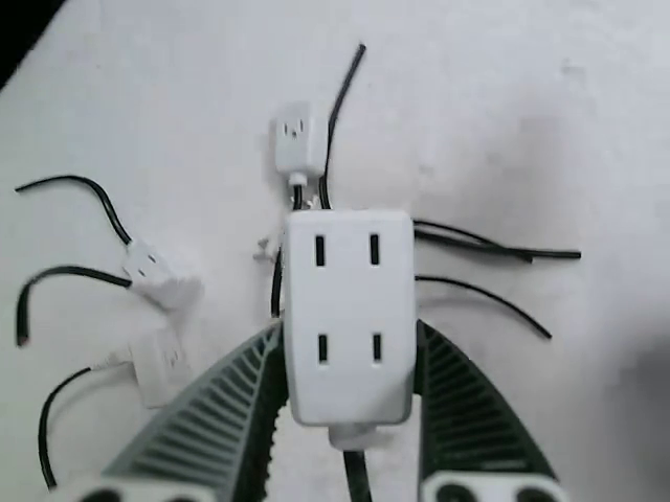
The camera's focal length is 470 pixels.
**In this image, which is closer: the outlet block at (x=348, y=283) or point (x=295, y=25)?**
The outlet block at (x=348, y=283).

